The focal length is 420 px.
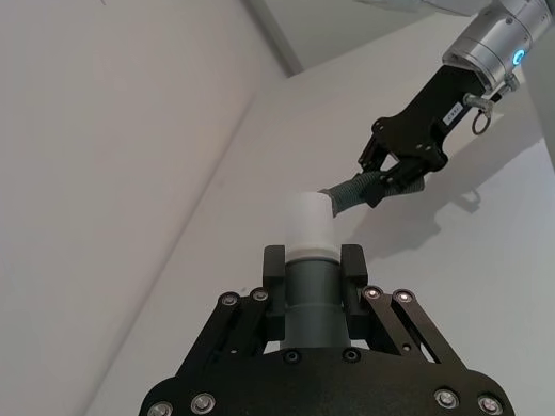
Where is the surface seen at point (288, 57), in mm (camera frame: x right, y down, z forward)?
(28, -363, 1009)

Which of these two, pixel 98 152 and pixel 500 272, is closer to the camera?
pixel 500 272

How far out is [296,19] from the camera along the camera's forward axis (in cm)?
93.8

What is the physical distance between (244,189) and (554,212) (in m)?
0.392

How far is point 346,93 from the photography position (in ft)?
2.181

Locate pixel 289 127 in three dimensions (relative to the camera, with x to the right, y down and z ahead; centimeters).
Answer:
(2.0, -12.9, 67.5)

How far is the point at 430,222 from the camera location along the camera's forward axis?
378 mm

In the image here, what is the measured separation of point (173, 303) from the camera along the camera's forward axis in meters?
0.498

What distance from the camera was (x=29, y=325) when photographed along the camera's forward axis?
1.369 ft

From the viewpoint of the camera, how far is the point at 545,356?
248mm

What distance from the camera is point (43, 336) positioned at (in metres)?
0.427

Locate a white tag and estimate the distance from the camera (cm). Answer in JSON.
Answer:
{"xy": [450, 113], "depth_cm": 34.5}

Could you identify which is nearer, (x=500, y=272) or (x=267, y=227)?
(x=500, y=272)

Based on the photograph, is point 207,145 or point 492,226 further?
point 207,145

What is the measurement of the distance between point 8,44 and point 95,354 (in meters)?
0.342

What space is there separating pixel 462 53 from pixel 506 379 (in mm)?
257

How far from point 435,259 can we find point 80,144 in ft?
1.353

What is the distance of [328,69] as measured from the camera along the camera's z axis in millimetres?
786
